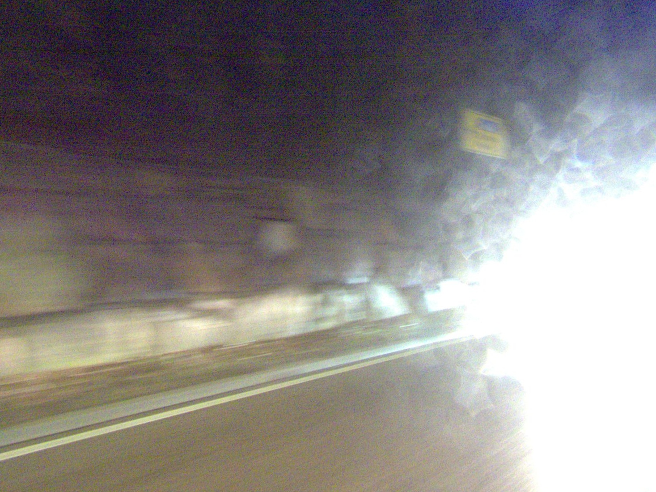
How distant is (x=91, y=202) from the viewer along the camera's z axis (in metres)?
5.01

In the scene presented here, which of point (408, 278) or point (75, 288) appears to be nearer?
point (75, 288)

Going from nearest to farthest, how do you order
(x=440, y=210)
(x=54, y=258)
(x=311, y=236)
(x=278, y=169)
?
(x=54, y=258) < (x=311, y=236) < (x=440, y=210) < (x=278, y=169)

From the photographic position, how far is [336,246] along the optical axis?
24.4 feet

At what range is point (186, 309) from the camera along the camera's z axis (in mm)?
5639

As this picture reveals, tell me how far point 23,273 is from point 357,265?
16.1 feet

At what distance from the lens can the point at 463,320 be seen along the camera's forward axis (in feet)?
28.0

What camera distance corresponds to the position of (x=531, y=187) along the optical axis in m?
20.8

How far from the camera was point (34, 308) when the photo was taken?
4416 millimetres

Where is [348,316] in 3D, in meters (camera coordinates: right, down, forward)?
(0.34, 1.14, 7.47)

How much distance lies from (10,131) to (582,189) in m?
27.6

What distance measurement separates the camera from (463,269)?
10073 millimetres

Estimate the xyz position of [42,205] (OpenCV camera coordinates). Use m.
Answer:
(-3.05, -0.42, 4.61)

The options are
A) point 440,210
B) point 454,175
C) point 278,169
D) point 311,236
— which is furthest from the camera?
point 454,175

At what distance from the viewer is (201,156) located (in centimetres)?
987

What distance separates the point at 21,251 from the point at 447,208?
26.8 feet

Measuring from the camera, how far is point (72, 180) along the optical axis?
16.0ft

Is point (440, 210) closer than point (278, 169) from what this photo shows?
Yes

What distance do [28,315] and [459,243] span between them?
324 inches

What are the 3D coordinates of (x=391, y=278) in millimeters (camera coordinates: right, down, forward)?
(1184, 594, 8364)

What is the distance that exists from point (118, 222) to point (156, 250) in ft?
1.91

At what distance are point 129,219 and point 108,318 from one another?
1.14 meters

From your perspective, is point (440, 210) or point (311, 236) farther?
point (440, 210)
